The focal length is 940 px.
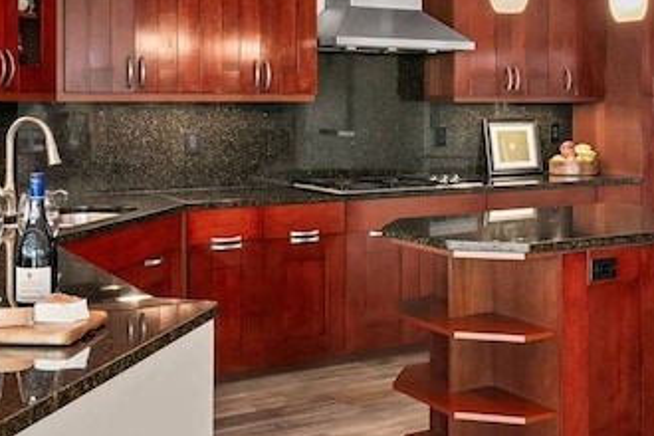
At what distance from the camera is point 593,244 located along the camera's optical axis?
3005mm

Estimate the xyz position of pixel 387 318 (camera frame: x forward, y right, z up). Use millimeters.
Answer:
(5006, 319, -523)

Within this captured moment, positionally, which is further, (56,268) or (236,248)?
(236,248)

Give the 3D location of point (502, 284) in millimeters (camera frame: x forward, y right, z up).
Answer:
(3198, 592, -222)

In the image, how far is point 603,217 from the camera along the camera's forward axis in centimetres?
354

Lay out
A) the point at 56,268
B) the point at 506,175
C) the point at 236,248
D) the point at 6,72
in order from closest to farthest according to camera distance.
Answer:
1. the point at 56,268
2. the point at 6,72
3. the point at 236,248
4. the point at 506,175

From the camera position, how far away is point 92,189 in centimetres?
472

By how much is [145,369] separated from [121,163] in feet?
10.3

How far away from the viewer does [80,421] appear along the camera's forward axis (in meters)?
1.53

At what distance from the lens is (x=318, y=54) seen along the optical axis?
530 centimetres

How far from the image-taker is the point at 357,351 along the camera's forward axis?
4.99m

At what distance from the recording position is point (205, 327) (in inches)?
80.7

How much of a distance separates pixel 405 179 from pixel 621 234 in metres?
2.36

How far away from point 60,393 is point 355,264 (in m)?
3.48

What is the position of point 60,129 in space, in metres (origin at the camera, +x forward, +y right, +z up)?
(4.59, -1.30, 0.43)

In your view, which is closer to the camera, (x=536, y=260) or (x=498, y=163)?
(x=536, y=260)

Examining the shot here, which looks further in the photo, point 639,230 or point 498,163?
point 498,163

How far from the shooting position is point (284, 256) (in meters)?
4.66

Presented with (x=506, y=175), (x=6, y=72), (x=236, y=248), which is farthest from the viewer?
(x=506, y=175)

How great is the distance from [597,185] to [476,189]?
0.94 metres

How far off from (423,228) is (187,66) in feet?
6.35

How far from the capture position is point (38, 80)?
4.10 m

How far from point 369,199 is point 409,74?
1136 mm
